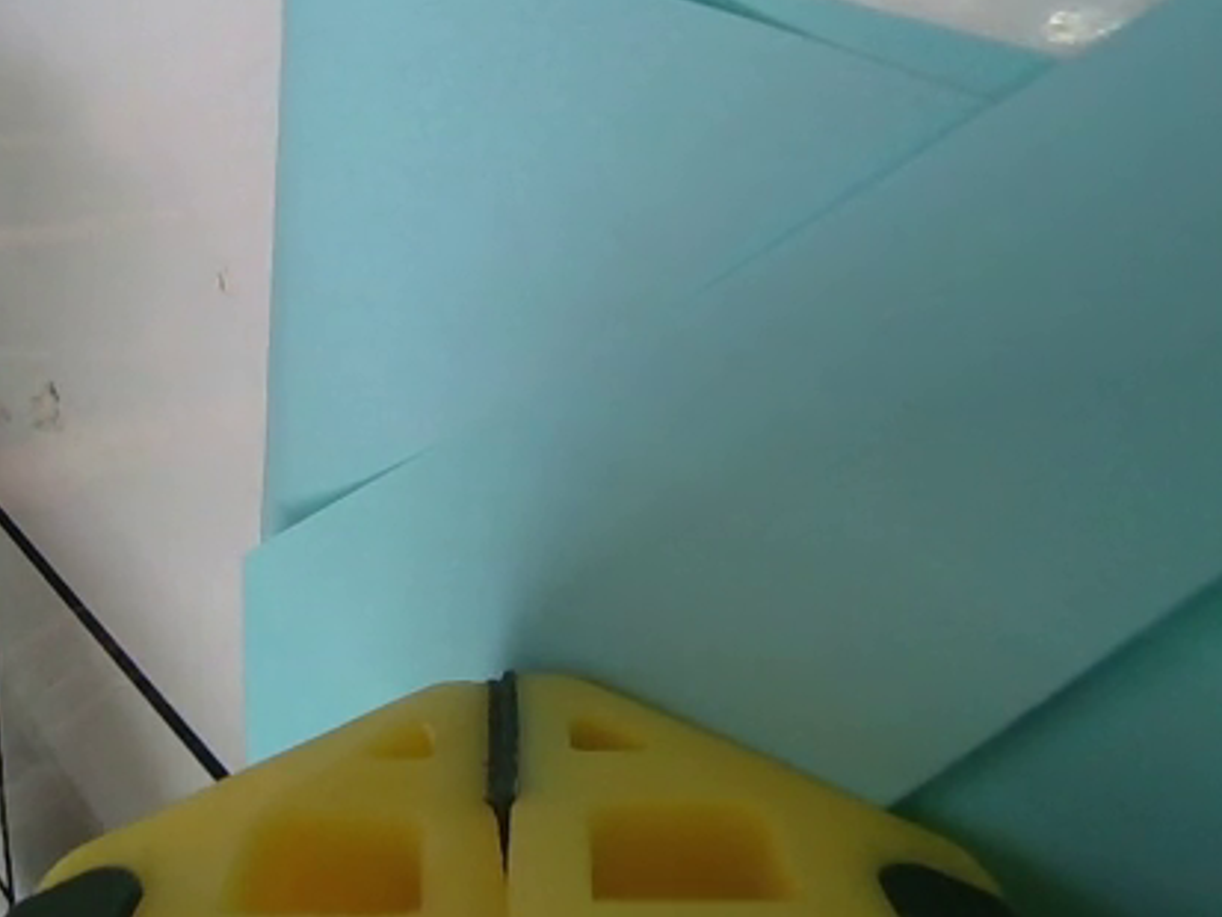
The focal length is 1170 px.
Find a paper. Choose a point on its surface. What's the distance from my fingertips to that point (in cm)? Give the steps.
Where the fingertips would meet: at (507, 745), depth ~ 9.3 cm
Paper: at (853, 501), depth ~ 6.8 cm
Forward = object depth - fingertip depth = 6.8 - 9.3 = -2.5 cm
Right of the fingertips ~ 2.0 cm
Down from the fingertips ~ -2.4 cm
Total distance = sqrt(forward**2 + right**2 + down**2) = sqrt((-2.5)**2 + 2.0**2 + (-2.4)**2) = 4.0 cm
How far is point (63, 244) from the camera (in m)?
0.15
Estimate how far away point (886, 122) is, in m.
0.06
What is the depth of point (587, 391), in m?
0.08
